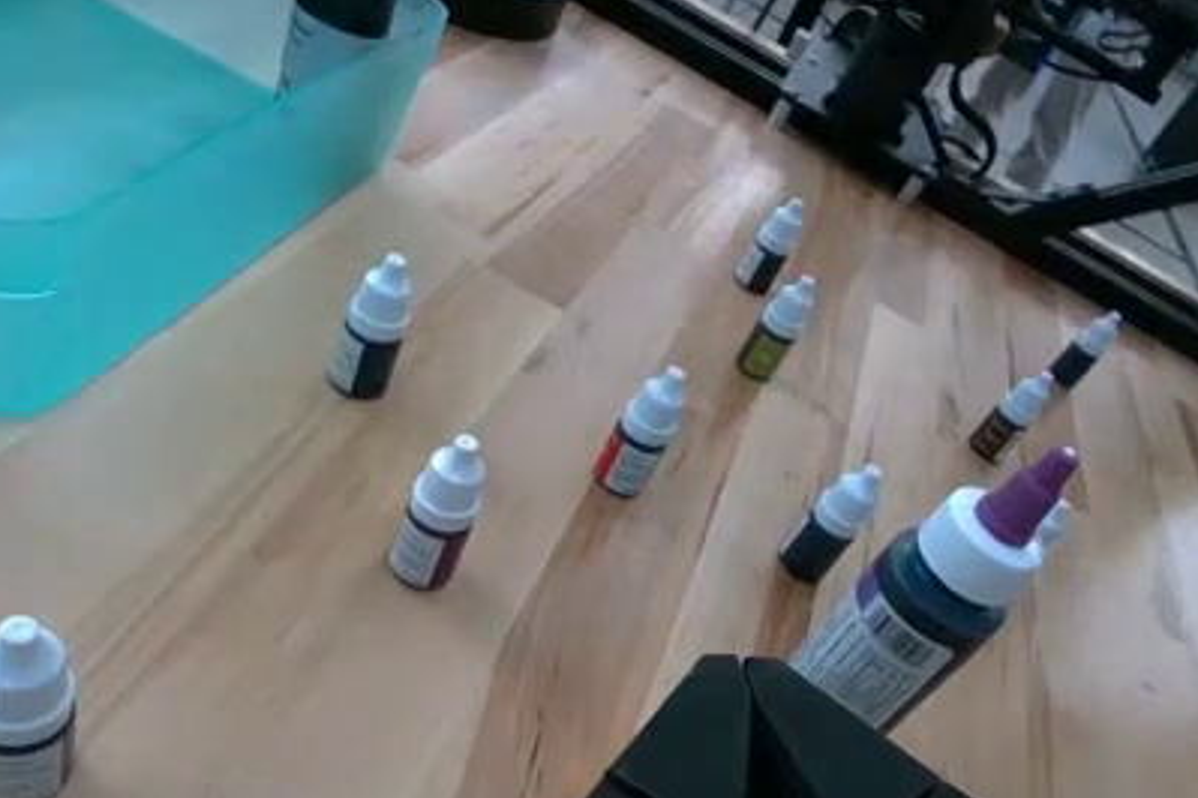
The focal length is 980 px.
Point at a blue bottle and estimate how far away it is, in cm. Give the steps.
Location: (914, 619)
Endpoints: (906, 532), (1000, 625)
Size in pixels = √((1000 − 906)² + (625 − 532)²) = 132 px
Actual size ≈ 3.2 cm
Distance from the camera = focal length × actual size / size in pixels = 980 × 3.2 / 132 = 23.8 cm
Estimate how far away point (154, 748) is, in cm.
20.9
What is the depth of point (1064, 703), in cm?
36.0
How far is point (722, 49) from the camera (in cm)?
67.7
